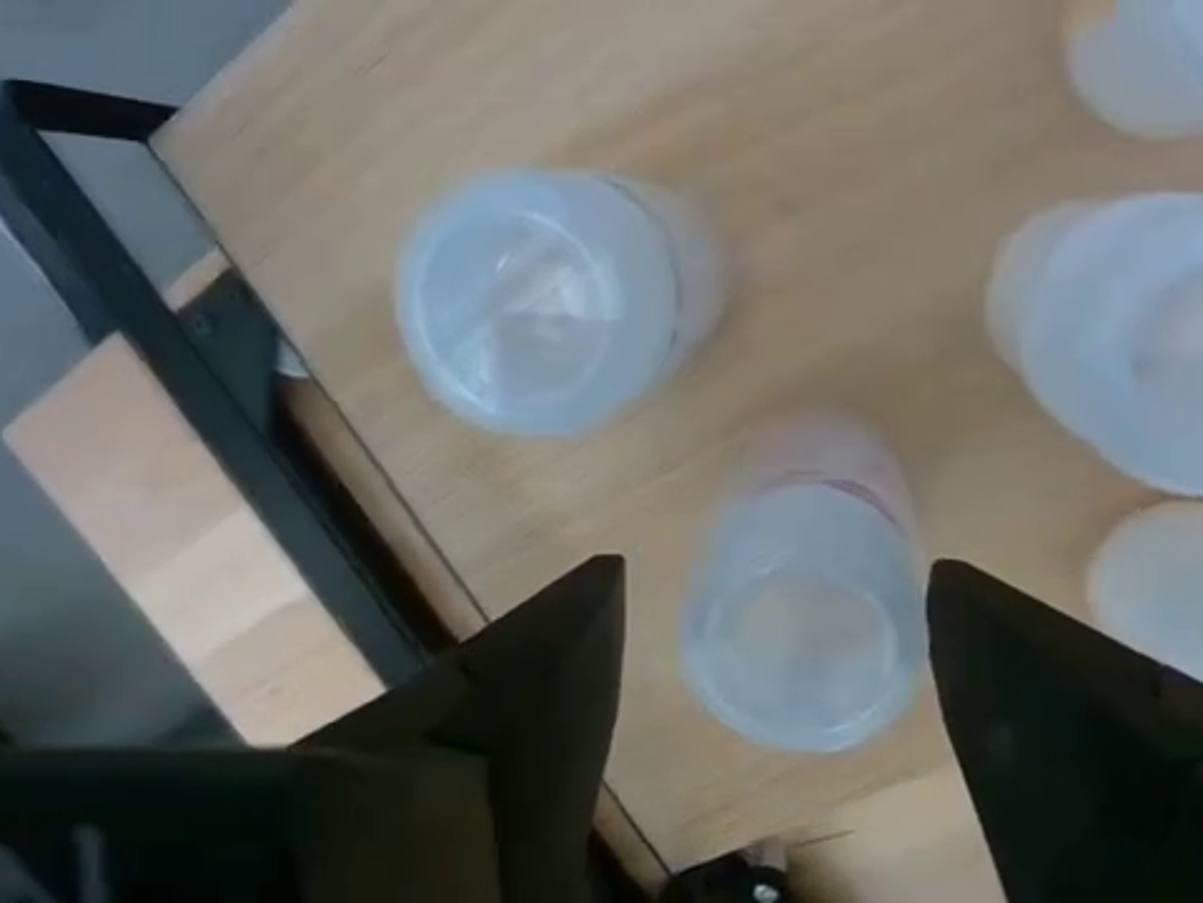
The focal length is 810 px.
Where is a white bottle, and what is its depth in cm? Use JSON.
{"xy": [1196, 312], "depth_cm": 8.7}
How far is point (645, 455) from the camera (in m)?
0.16
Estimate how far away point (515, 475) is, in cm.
16.9
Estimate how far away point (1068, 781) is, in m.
0.07
